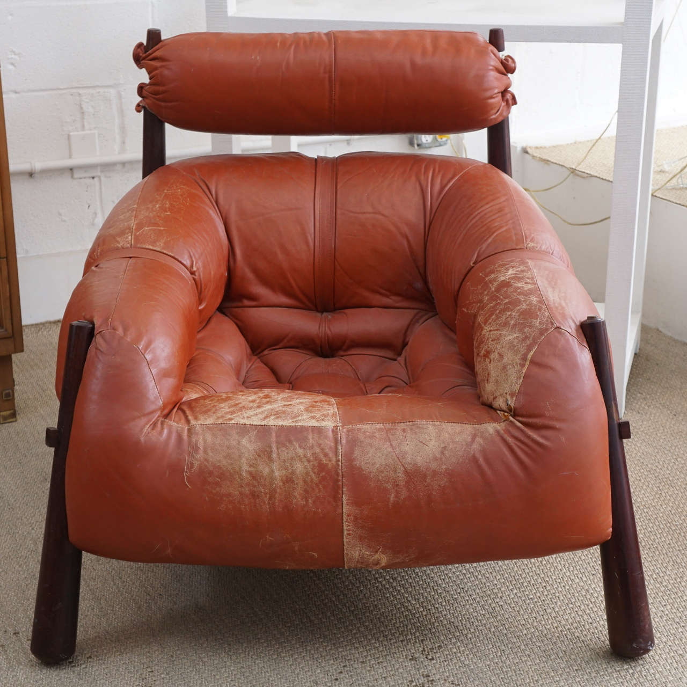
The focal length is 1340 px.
Operator: Which is farther out, the wooden frame support near (56, 532) or the cylindrical bolster headrest pillow? Format: JSON
Robot: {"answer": "cylindrical bolster headrest pillow"}
Operator: Quick question, how long is the wooden frame support near (56, 532)? I need it in m. Format: JSON
Robot: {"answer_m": 0.54}
Operator: Along its longest axis, how long is the cylindrical bolster headrest pillow? I need it in m. Format: JSON
Robot: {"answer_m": 0.68}
